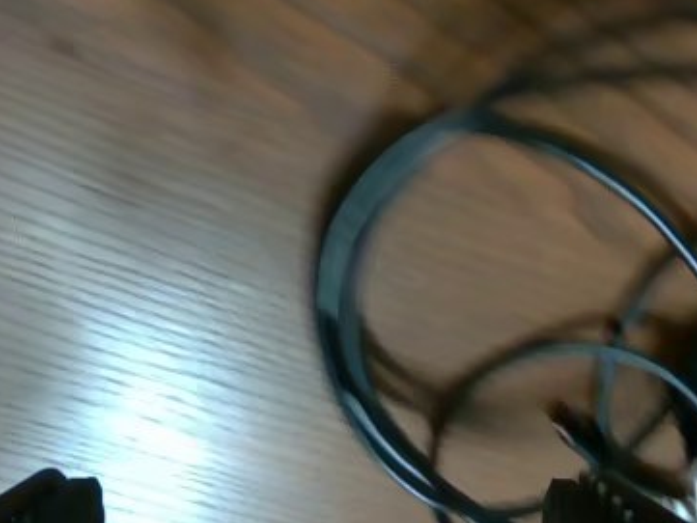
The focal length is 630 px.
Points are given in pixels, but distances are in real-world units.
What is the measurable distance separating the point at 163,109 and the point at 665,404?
0.618ft

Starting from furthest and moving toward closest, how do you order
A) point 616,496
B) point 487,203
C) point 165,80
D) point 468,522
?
point 468,522 > point 487,203 > point 165,80 > point 616,496

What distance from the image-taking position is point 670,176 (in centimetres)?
18.8

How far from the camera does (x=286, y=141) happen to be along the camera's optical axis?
0.165 m

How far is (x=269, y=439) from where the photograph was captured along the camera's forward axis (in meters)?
0.195

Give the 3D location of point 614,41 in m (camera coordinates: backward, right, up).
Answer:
(-0.172, 0.071, 0.059)

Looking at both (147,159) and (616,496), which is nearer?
(616,496)

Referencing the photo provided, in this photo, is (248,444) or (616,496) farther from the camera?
(248,444)

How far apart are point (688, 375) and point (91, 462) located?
191 millimetres

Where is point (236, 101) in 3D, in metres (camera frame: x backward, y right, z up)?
(-0.159, -0.029, 0.040)

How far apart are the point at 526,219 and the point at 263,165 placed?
7.7 centimetres

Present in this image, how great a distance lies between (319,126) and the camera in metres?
0.165

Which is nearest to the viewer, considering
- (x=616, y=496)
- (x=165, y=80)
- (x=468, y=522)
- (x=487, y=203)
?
(x=616, y=496)

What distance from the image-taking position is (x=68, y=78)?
150 millimetres

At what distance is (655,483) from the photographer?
9.04 inches

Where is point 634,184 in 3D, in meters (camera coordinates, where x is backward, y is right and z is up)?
(-0.187, 0.083, 0.022)

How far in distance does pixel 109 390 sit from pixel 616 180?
159 mm

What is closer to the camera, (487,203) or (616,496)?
(616,496)

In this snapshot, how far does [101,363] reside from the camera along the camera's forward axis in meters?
0.177

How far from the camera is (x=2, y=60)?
0.146 metres

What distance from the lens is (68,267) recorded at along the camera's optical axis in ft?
0.543

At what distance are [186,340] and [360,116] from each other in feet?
0.261

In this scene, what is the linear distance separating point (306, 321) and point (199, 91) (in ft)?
0.230
